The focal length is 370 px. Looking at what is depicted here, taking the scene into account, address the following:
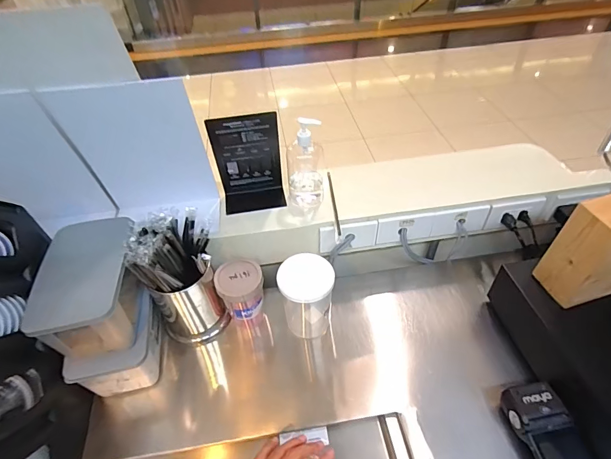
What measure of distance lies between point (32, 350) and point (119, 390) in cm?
16.5

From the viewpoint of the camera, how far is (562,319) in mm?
628

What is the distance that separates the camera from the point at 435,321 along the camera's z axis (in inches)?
29.63

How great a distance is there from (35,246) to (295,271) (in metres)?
0.428

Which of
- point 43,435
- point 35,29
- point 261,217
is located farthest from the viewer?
point 261,217

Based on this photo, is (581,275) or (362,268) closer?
(581,275)

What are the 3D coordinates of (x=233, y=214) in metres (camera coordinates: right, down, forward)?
(-0.149, -0.030, 0.772)

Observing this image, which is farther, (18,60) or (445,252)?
(445,252)

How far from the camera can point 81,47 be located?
1.585 ft

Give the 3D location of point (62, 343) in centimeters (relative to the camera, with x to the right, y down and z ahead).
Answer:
(-38.7, 18.1, 59.6)

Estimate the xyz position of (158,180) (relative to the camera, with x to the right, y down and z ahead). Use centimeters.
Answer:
(-34.2, -11.3, 86.8)

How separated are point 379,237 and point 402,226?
53mm

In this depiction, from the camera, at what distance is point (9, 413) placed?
504 mm

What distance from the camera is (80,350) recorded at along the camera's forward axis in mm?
607

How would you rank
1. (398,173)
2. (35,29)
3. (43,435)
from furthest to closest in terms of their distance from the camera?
(398,173), (43,435), (35,29)

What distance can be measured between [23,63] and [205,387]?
2.317 ft

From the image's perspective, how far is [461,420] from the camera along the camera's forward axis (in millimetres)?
626

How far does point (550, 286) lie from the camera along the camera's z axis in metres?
0.648

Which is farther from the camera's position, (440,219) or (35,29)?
(440,219)

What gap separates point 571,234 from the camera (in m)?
0.584

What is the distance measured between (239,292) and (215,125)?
0.971ft

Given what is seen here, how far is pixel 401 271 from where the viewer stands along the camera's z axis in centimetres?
87.0

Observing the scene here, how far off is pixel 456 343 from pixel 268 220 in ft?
1.438
